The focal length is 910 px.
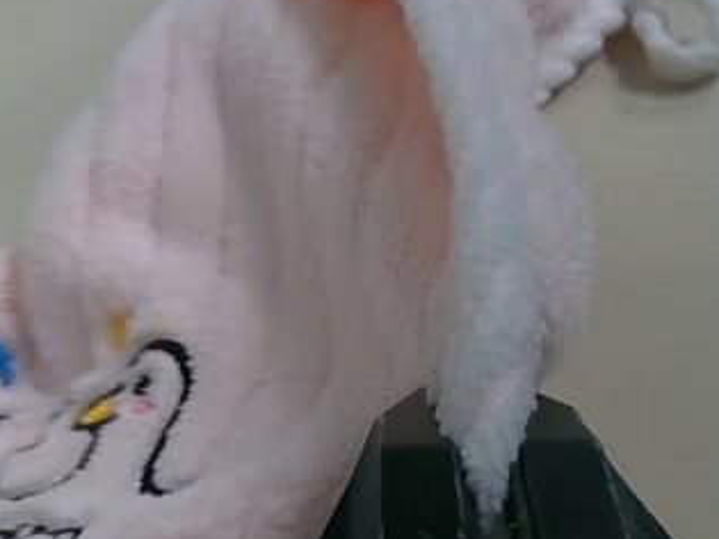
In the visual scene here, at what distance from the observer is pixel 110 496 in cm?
11.5

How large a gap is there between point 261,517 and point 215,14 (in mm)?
111

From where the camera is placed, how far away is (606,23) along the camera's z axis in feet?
0.607

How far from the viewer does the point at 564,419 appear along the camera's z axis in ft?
0.247

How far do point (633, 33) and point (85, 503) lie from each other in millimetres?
142

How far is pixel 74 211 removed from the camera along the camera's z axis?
15.8 cm

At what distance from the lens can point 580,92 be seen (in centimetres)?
18.8

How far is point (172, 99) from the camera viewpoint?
169 millimetres

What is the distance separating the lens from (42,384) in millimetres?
146

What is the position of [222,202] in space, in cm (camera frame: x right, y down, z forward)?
(-2.3, -1.1, 15.5)

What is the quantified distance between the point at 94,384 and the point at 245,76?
0.203 ft

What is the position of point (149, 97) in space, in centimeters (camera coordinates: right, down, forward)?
(-3.9, -3.2, 17.0)

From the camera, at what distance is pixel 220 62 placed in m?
0.170

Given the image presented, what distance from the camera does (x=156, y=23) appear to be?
18.2 centimetres

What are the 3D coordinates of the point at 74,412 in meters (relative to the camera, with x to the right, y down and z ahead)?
(-0.043, 0.022, 0.137)
